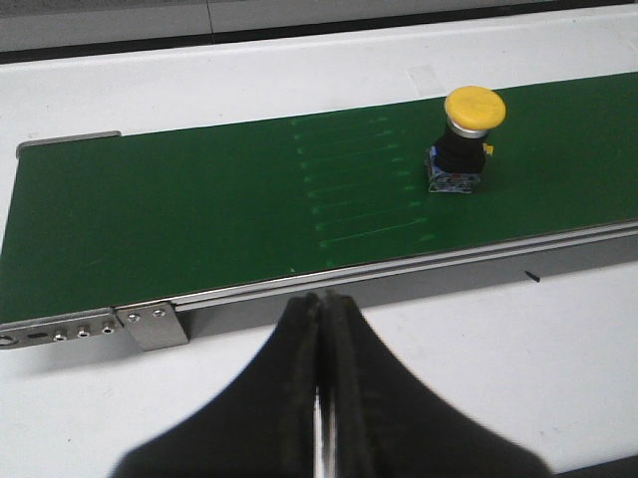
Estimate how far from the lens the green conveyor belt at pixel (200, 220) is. 35 cm from the camera.
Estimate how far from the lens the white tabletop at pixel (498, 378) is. 36 cm from the camera.
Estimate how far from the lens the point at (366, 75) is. 54 cm from the camera.
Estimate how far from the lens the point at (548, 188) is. 37 cm from the camera.
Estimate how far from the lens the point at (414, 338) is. 37 cm from the camera.
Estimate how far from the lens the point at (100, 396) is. 34 cm from the camera.
